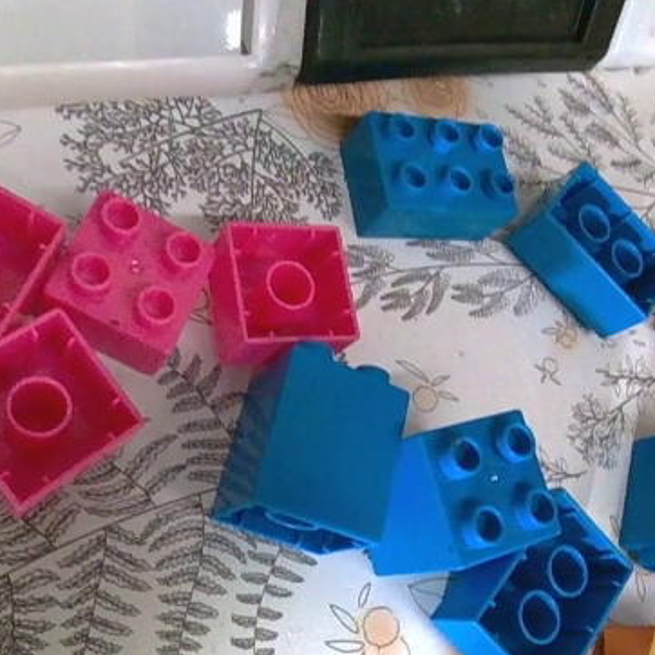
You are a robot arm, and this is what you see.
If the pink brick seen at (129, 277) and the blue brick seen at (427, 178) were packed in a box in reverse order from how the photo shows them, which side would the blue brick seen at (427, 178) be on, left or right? left
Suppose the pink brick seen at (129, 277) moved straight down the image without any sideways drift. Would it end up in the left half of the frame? yes
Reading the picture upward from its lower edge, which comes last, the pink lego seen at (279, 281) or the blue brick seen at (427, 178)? the blue brick
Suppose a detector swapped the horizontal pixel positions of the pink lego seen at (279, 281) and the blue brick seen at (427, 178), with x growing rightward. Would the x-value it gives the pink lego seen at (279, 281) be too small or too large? too large
